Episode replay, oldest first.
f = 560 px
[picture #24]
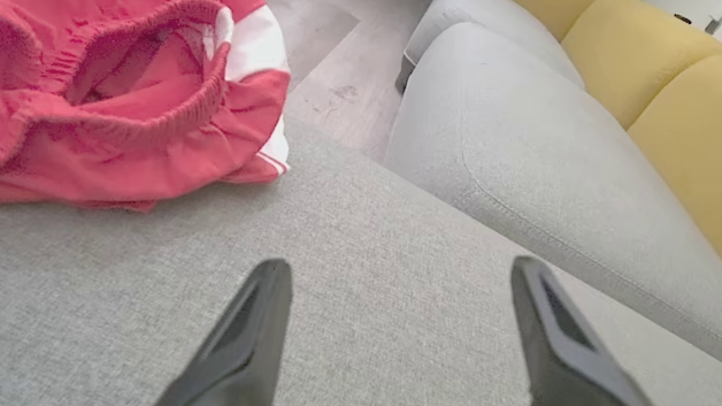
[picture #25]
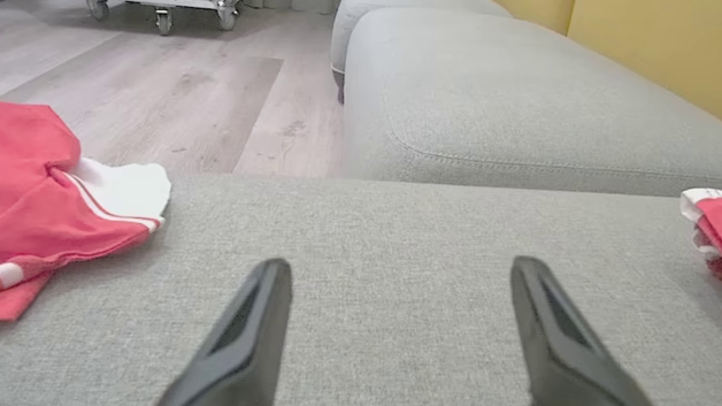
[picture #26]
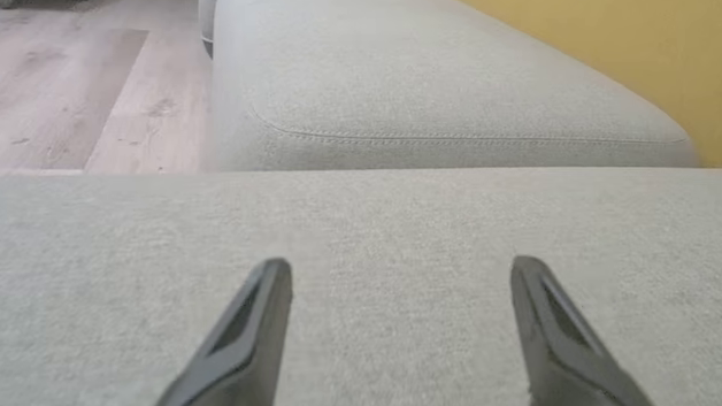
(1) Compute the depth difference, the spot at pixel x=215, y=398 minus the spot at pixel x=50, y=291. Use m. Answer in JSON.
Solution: {"value_m": -0.151}
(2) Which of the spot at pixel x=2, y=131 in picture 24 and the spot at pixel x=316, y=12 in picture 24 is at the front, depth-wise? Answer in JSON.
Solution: {"value": "spot at pixel x=2, y=131 in picture 24"}
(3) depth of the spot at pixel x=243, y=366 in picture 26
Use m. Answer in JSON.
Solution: {"value_m": 0.079}
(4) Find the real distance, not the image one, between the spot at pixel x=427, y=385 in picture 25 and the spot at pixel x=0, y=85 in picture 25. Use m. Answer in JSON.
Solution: {"value_m": 1.935}
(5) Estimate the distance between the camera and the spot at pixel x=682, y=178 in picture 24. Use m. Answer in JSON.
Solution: {"value_m": 1.248}
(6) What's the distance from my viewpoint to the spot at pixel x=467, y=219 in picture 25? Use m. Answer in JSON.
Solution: {"value_m": 0.381}
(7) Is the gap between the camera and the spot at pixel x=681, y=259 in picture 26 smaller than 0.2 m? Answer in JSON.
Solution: {"value": false}
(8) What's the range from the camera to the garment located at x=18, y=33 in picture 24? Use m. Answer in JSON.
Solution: {"value_m": 0.218}
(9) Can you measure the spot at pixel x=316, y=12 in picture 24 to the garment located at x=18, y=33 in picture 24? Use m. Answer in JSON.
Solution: {"value_m": 1.997}
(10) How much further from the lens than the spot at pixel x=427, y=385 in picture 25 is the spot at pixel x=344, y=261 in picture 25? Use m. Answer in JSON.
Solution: {"value_m": 0.082}
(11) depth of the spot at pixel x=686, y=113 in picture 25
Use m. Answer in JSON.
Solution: {"value_m": 0.806}
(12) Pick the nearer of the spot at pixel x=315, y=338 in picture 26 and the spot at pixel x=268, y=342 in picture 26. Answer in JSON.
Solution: {"value": "spot at pixel x=268, y=342 in picture 26"}
